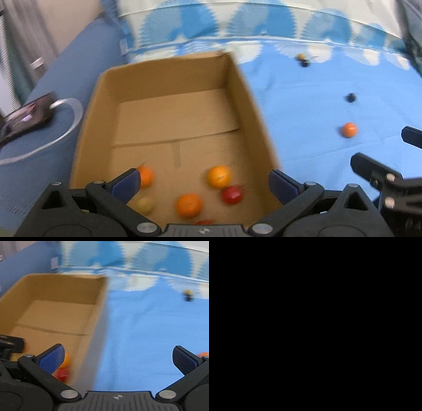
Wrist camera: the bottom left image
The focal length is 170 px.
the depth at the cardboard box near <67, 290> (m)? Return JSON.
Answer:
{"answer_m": 0.505}
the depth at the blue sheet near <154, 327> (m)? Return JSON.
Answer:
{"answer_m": 0.469}
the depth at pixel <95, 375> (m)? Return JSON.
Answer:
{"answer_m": 0.361}
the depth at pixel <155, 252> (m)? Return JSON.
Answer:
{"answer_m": 0.618}
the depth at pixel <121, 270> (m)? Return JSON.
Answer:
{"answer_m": 0.695}
